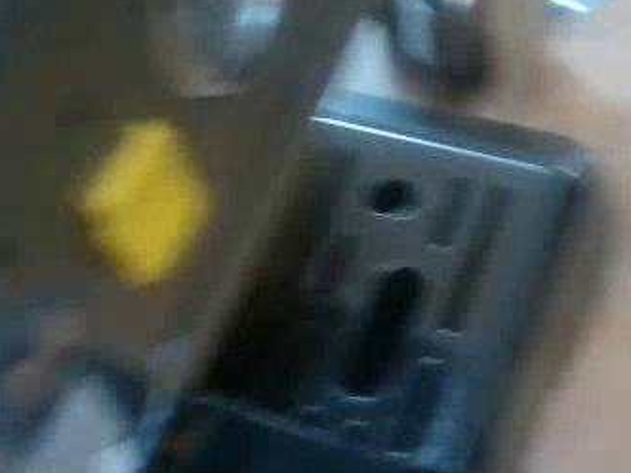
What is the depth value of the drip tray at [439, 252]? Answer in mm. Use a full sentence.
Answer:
In this image, the depth of the drip tray at [439, 252] is roughly 432mm.
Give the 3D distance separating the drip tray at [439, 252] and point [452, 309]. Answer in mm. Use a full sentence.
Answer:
The real-world distance between the drip tray at [439, 252] and point [452, 309] is approximately 25mm.
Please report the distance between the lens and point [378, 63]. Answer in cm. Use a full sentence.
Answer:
Point [378, 63] has a depth from the camera of 54.6cm.
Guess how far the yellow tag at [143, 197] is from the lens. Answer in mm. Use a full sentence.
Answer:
The range from the camera to the yellow tag at [143, 197] is 188mm.
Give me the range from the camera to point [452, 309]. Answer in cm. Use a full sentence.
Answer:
Measured from the camera, point [452, 309] is 41.8cm away.
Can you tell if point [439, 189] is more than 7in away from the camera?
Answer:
yes
